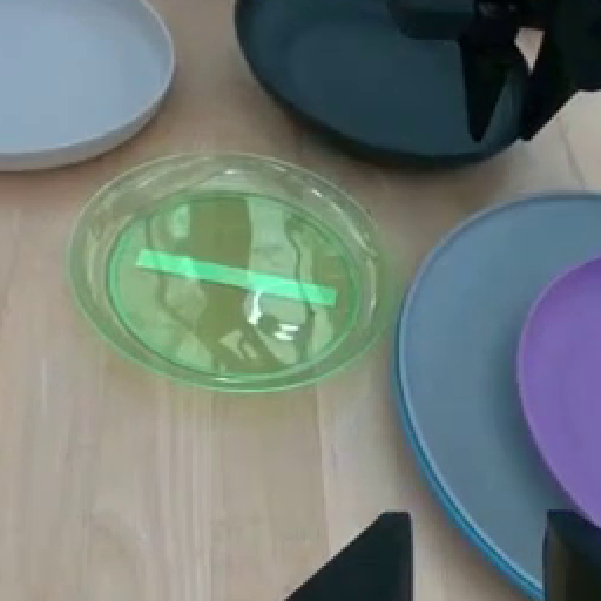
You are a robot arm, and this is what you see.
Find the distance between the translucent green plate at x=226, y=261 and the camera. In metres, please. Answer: roughly 0.384m
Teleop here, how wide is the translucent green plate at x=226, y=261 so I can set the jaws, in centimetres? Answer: roughly 15.7cm
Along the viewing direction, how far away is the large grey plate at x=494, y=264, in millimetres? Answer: roughly 412mm
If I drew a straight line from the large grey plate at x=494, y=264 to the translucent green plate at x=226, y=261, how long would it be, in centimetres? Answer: roughly 14.1cm
